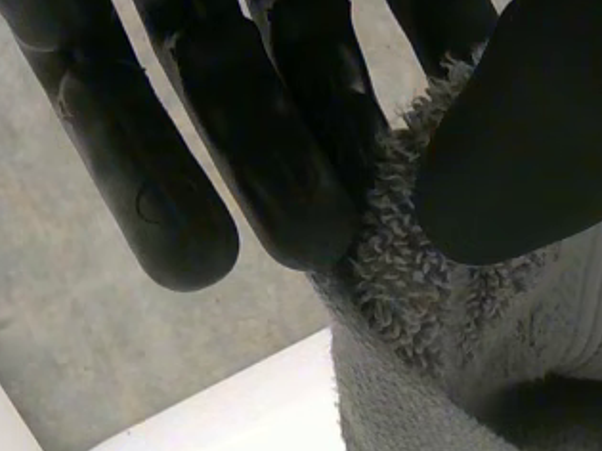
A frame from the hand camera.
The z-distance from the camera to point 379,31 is 67.1cm.
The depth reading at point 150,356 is 69.4cm.
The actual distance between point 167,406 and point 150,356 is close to 4.9cm.
